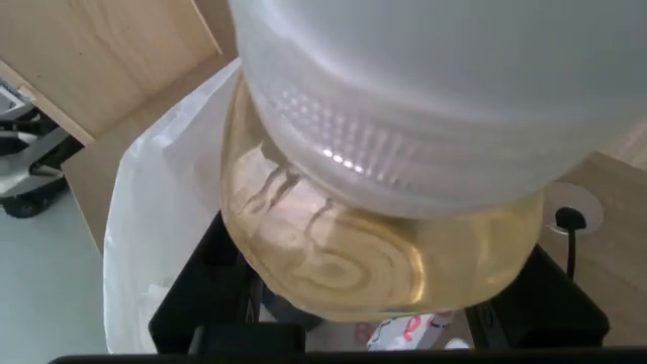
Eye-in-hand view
Depth-wise, which is further back, point x=15, y=134 or point x=144, y=304? Answer in JSON.
Answer:
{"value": "point x=15, y=134"}
Point x=70, y=321 and point x=22, y=134: how much farther off is the second one, in feet? Answer in JSON.
Answer:
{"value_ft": 0.8}
Give the range difference of point x=29, y=263 relative to point x=5, y=346. I need it in feet. Answer in JSON.
Answer:
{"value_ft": 0.6}
Need depth of point x=35, y=303 from the camera. I need it in feet. Answer in JSON.
Answer:
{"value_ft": 4.0}
Give me the direct distance from point x=144, y=304 to point x=35, y=303. I need it in feet. Answer in JSON.
Answer:
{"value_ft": 4.6}
Between point x=15, y=134 and point x=5, y=346, what's the distance, in feet? Answer in JSON.
Answer:
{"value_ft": 2.7}
